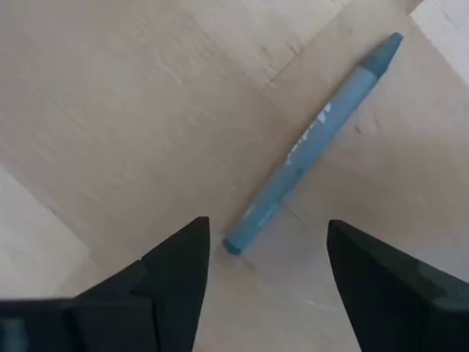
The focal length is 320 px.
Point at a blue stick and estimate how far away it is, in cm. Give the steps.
Location: (362, 79)
Opposite edges: (228, 251), (398, 33)
Apparent size = √((398 - 228)² + (251 - 33)²) = 276 px
Real size ≈ 9.0 cm
Depth = focal length · real size / apparent size = 320 · 9.0 / 276 = 10.4 cm
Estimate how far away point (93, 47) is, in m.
0.107
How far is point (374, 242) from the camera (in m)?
0.083
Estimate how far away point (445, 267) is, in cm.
10.9
